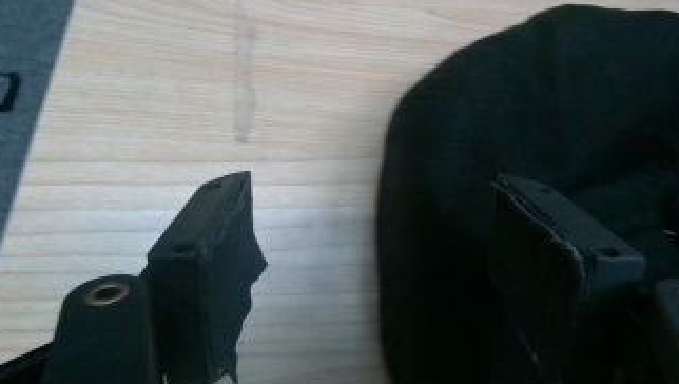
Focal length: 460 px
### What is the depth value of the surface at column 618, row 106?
0.193 m

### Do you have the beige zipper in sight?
no

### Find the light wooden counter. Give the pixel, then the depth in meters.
column 203, row 68, 0.206 m

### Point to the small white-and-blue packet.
small white-and-blue packet not visible

